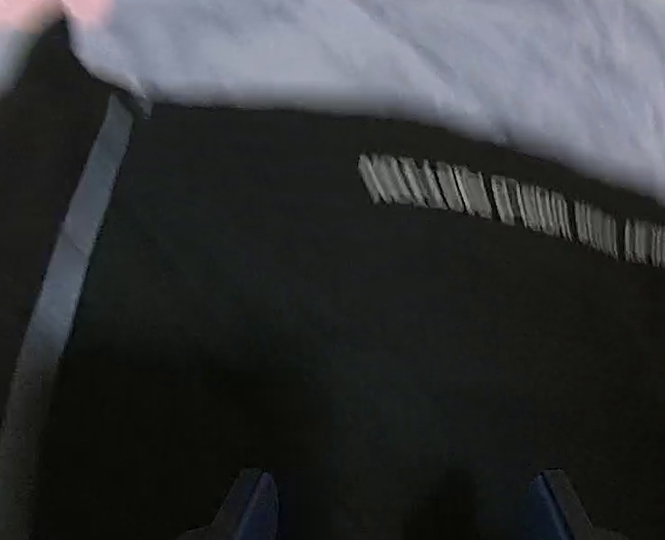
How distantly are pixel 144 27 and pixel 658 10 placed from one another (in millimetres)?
645

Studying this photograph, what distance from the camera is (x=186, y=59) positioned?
1.121 feet

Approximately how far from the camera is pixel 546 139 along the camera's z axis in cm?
42.1

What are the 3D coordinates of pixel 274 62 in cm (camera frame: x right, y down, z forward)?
(-4.2, -14.2, 36.4)

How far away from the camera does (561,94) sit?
0.462m

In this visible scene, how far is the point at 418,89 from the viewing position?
396 mm

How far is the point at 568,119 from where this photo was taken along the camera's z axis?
0.447 m

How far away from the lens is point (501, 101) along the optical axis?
42.3 cm

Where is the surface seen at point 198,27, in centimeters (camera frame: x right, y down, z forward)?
(-9.7, -17.0, 35.9)

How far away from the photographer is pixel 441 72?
41.5cm

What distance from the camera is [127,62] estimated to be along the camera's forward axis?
32.5 centimetres

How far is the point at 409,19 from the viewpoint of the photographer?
1.449 ft

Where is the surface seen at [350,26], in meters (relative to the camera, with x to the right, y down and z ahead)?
(0.009, -0.191, 0.410)

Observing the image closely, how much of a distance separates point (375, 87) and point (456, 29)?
13.7cm

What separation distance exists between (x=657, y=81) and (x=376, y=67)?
37.8 centimetres

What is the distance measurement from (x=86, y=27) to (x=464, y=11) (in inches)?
13.07
